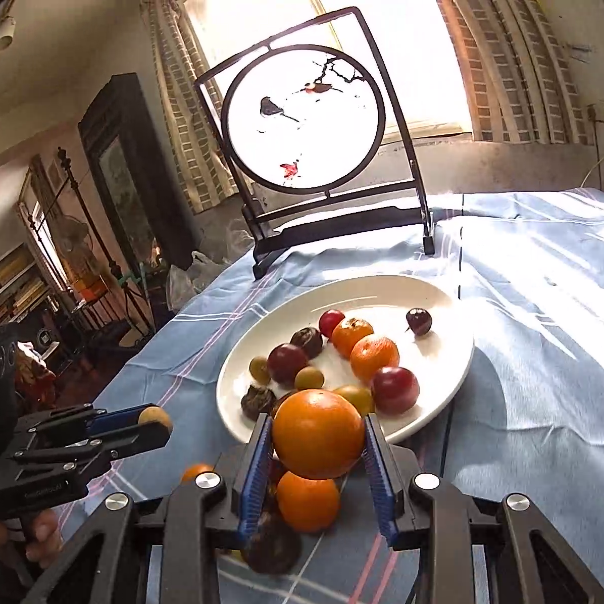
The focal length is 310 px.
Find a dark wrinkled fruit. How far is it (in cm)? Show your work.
Position in the image: (306, 338)
Endpoints: (298, 331), (321, 351)
Apparent size = sqrt((321 - 298)**2 + (351 - 331)**2) = 30 px
Real size ~ 3.4 cm
Distance from the camera = focal length * real size / apparent size = 310 * 3.4 / 30 = 35.1 cm
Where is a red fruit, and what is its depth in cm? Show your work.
Position in the image: (393, 388)
Endpoints: (371, 391), (419, 391)
Apparent size = 419 - 371 = 48 px
Real size ~ 3.7 cm
Distance from the camera = focal length * real size / apparent size = 310 * 3.7 / 48 = 23.9 cm
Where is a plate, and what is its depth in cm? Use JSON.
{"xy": [438, 356], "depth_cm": 26.5}
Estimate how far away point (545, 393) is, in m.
0.19
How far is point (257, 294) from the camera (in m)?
0.54
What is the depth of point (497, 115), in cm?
66.1
